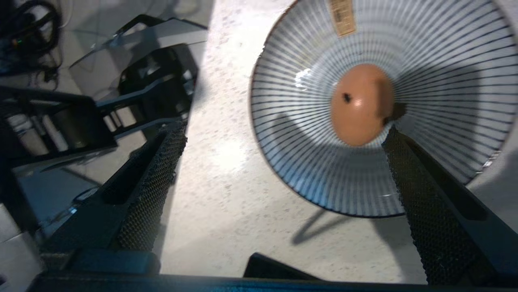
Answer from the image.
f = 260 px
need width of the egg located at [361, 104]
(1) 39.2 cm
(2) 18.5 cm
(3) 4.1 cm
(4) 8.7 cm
(3) 4.1 cm
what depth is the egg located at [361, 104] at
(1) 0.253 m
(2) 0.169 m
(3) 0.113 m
(2) 0.169 m
